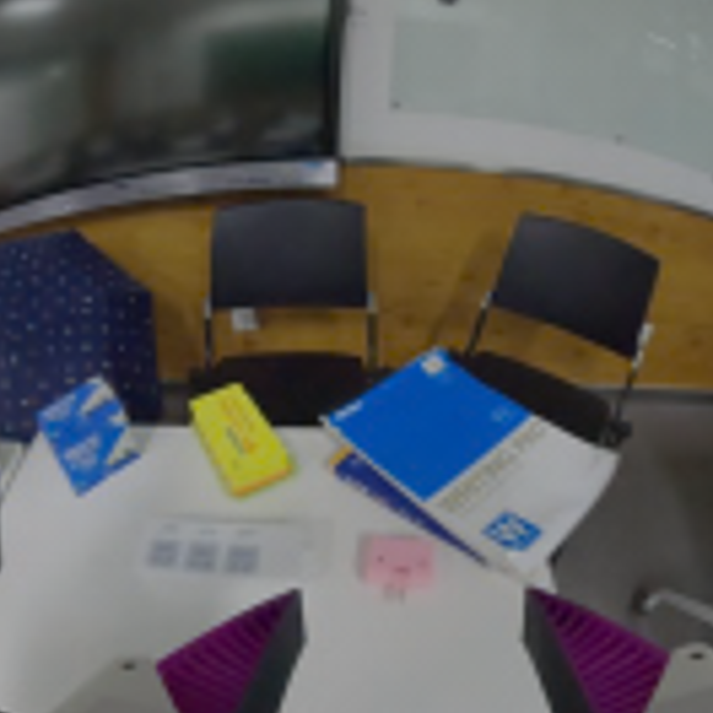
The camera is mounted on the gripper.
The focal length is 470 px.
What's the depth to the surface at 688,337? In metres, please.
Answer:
1.7
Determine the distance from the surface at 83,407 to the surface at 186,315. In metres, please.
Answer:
1.2
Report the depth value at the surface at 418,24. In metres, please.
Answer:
1.1
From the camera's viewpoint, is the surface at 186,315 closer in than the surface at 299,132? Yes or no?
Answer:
No.
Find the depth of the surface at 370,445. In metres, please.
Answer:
0.6
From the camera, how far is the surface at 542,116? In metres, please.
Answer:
1.3
